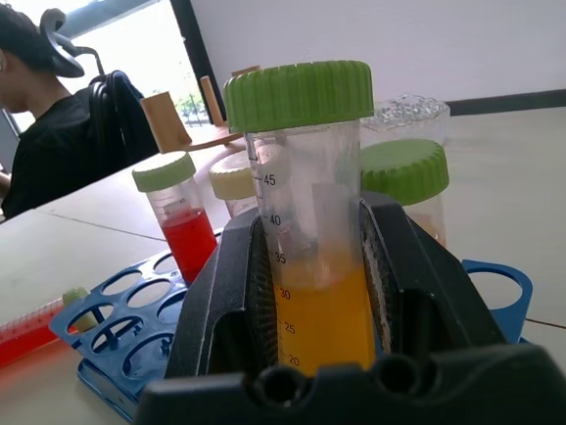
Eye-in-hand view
The depth at the green cap at [300, 98] is 7.5 centimeters.
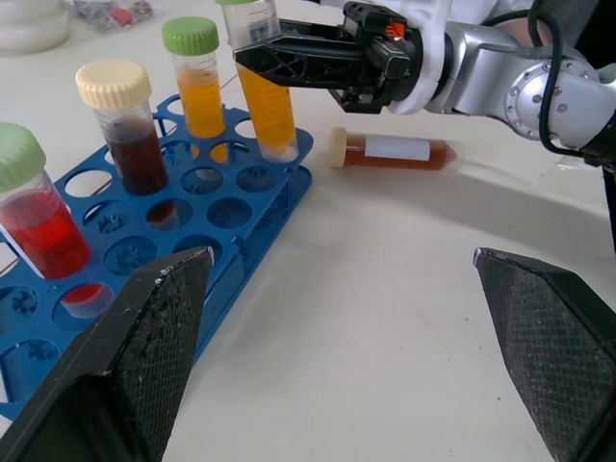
The depth at the green cap at [17, 158] is 16.0 centimeters.
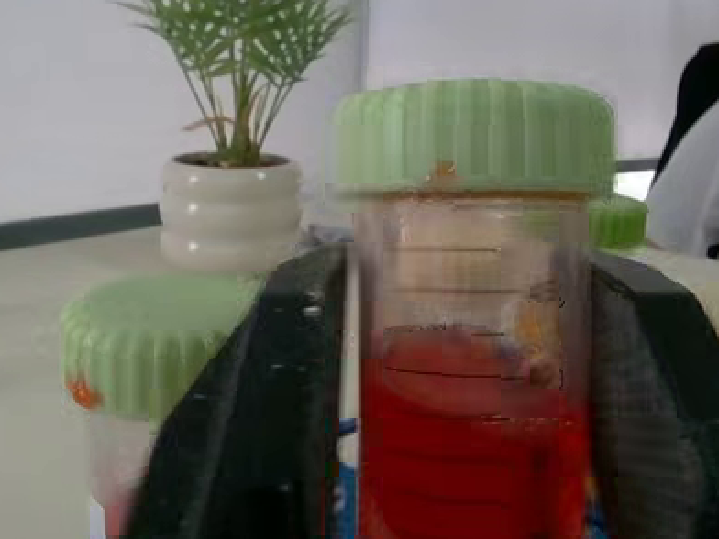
The depth at the red test tube at [472, 490] is 8.7 centimeters.
